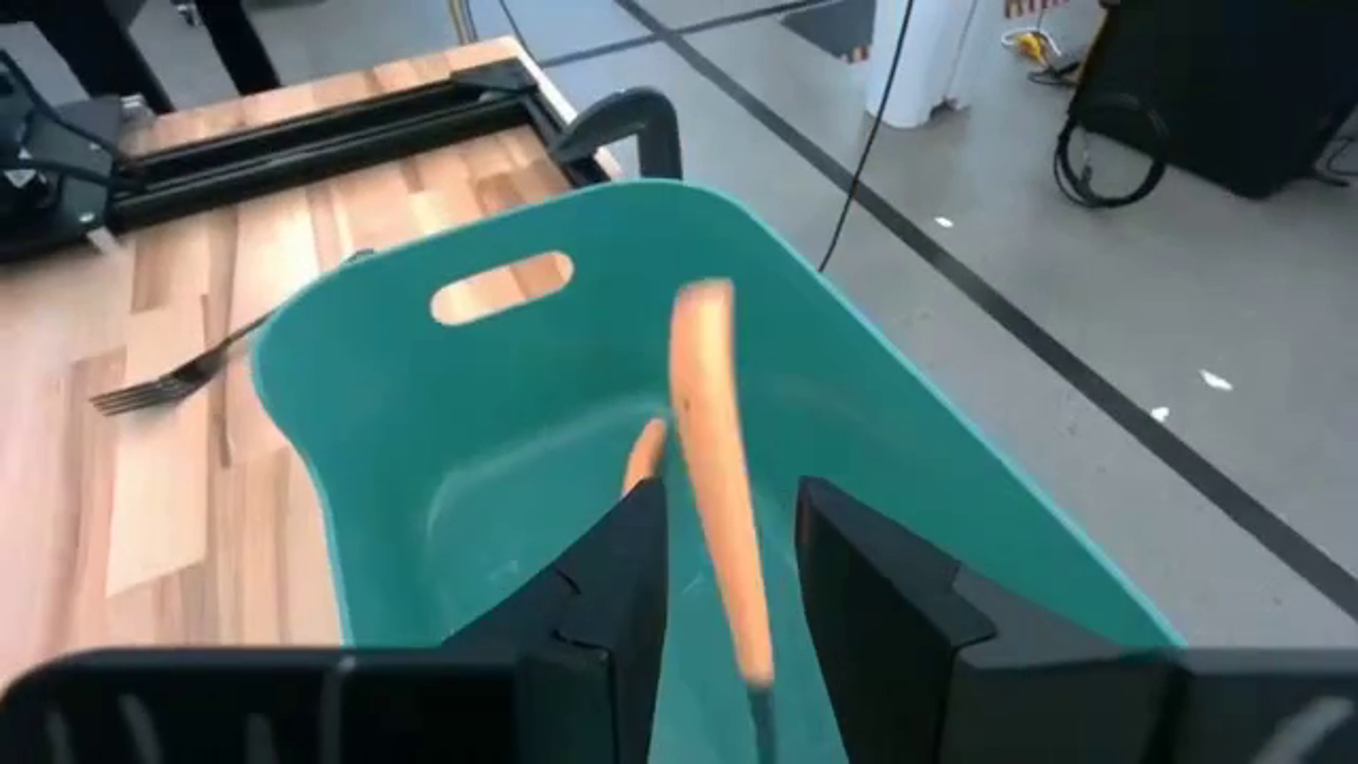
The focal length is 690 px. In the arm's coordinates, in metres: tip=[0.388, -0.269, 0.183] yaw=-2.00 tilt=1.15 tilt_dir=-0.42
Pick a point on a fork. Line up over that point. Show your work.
Fork: pixel (162, 391)
Spot straight below the gripper: below the picture
Offset right in the picture ≈ -0.300 m
Offset up in the picture ≈ 0.204 m
Picture right, in the arm's axes = (cos(yaw), sin(yaw)) = (cos(-2.00), sin(-2.00)) = (-0.416, -0.909)
Picture up, in the arm's axes = (-sin(yaw), cos(yaw)) = (0.909, -0.416)
Move = offset right * picture right + offset up * picture up = -0.300 * (-0.416, -0.909) + 0.204 * (0.909, -0.416) = (0.310, 0.188) m
New position = tip + move = (0.388, -0.269) + (0.310, 0.188) = (0.698, -0.081) m
Distance to move = sqrt(0.310^2 + 0.188^2) = 0.363 m
Lined up before moving (within 0.02 m)? 0.363 >= 0.02, so no
